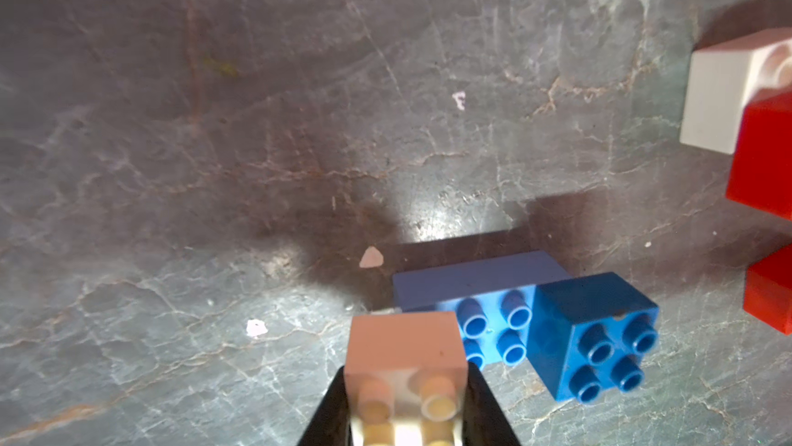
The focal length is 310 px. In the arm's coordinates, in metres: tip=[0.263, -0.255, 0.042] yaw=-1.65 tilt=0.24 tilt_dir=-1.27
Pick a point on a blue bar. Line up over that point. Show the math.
Blue bar: pixel (489, 313)
Spot straight below the gripper: (407, 380)
Gap right in the picture ≈ 0.032 m
Gap up in the picture ≈ 0.009 m
Picture right, in the arm's axes = (cos(yaw), sin(yaw)) = (cos(-1.65), sin(-1.65)) = (-0.079, -0.997)
Picture up, in the arm's axes = (-sin(yaw), cos(yaw)) = (0.997, -0.079)
Move = gap right × picture right + gap up × picture up = 0.032 × (-0.079, -0.997) + 0.009 × (0.997, -0.079) = (0.006, -0.033) m
New position = tip + move = (0.263, -0.255) + (0.006, -0.033) = (0.269, -0.288) m
Length of the move = √(0.006² + (-0.033)²) = 0.034 m
Lined up before moving (within 0.02 m)? 0.034 ≥ 0.02, so no
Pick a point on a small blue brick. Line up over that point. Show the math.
Small blue brick: pixel (593, 335)
Spot straight below the gripper: (407, 380)
Gap right in the picture ≈ 0.056 m
Gap up in the picture ≈ 0.012 m
Picture right, in the arm's axes = (cos(yaw), sin(yaw)) = (cos(-1.65), sin(-1.65)) = (-0.079, -0.997)
Picture up, in the arm's axes = (-sin(yaw), cos(yaw)) = (0.997, -0.079)
Move = gap right × picture right + gap up × picture up = 0.056 × (-0.079, -0.997) + 0.012 × (0.997, -0.079) = (0.008, -0.057) m
New position = tip + move = (0.263, -0.255) + (0.008, -0.057) = (0.271, -0.312) m
Length of the move = √(0.008² + (-0.057)²) = 0.058 m
Lined up before moving (within 0.02 m)? 0.058 ≥ 0.02, so no
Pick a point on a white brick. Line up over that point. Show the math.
White brick: pixel (403, 354)
Spot straight below the gripper: (407, 380)
Gap right in the picture ≈ -0.002 m
Gap up in the picture ≈ 0.016 m
Picture right, in the arm's axes = (cos(yaw), sin(yaw)) = (cos(-1.65), sin(-1.65)) = (-0.079, -0.997)
Picture up, in the arm's axes = (-sin(yaw), cos(yaw)) = (0.997, -0.079)
Move = gap right × picture right + gap up × picture up = -0.002 × (-0.079, -0.997) + 0.016 × (0.997, -0.079) = (0.016, 0.001) m
New position = tip + move = (0.263, -0.255) + (0.016, 0.001) = (0.279, -0.254) m
Length of the move = √(0.016² + 0.001²) = 0.016 m
Lined up before moving (within 0.02 m)? 0.016 < 0.02, so yes
